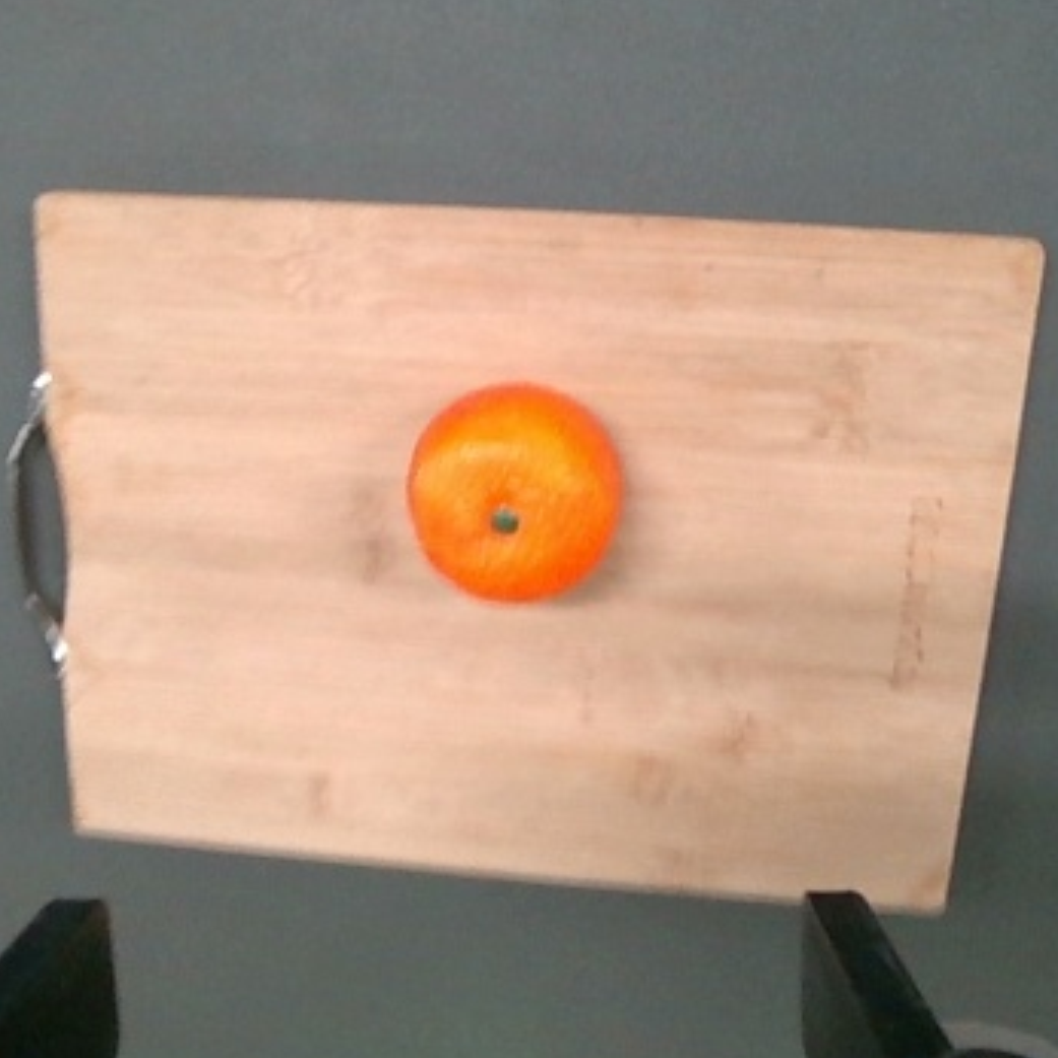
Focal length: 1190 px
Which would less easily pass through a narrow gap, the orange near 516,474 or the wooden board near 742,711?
The wooden board.
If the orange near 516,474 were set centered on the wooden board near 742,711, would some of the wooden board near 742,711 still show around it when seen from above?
Yes.
